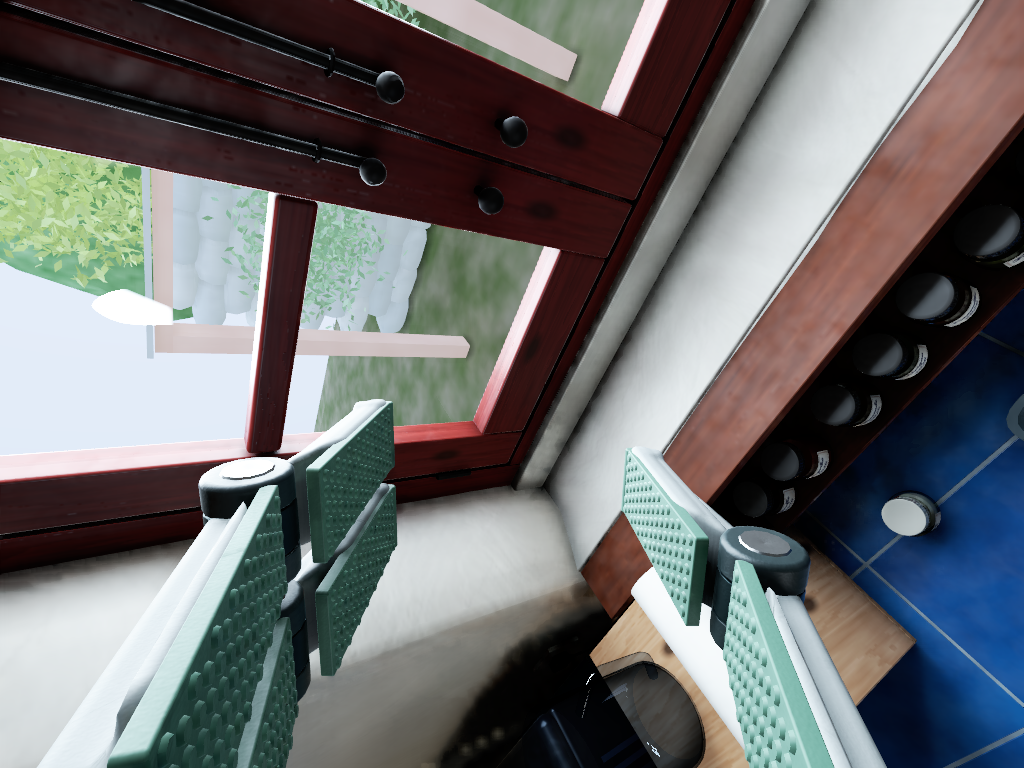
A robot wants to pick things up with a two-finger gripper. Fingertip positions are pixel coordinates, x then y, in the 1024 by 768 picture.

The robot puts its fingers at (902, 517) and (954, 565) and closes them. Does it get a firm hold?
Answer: No

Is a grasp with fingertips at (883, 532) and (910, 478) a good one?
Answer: Yes

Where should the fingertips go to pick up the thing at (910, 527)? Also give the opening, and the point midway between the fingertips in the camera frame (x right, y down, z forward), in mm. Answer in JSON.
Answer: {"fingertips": [[891, 489], [938, 537]], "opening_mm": 73, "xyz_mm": [537, 172, 648]}

